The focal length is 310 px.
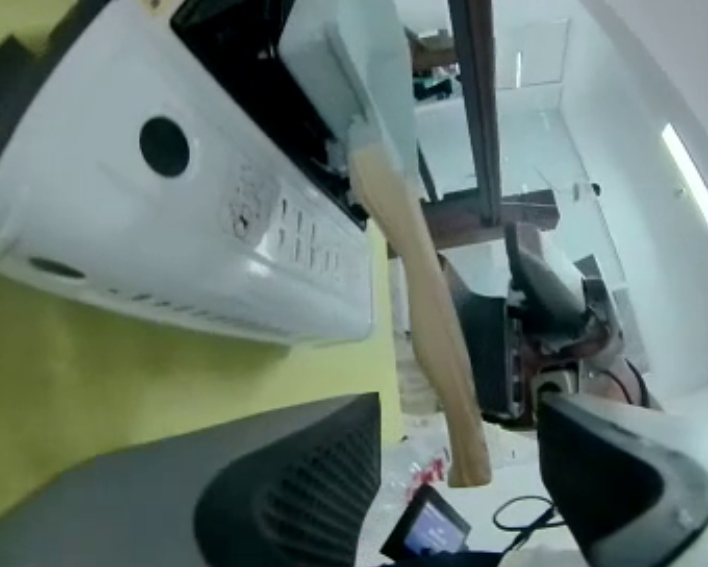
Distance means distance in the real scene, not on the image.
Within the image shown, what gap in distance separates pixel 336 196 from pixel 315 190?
36mm

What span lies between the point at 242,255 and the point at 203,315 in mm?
42

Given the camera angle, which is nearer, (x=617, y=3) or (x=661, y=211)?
(x=617, y=3)

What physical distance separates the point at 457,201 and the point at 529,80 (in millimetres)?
3288

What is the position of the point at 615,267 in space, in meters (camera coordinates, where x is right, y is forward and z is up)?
(2.604, 2.452, 0.085)

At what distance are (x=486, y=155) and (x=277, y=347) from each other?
75.7 centimetres

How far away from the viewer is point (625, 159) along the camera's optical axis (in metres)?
2.524

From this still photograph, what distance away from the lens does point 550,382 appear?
187 millimetres

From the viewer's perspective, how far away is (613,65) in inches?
85.22

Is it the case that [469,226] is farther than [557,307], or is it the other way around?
[469,226]

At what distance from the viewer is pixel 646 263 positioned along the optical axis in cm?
228.5

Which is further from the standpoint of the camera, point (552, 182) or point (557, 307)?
point (552, 182)

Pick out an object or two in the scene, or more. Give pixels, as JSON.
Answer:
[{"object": "handle", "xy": [423, 311]}]

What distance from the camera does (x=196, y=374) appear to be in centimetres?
23.1

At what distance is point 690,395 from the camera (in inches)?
68.83

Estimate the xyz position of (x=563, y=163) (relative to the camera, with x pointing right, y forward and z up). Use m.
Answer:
(2.373, 2.909, 1.390)

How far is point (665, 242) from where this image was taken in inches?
86.52

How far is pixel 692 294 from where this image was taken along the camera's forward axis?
6.515 feet
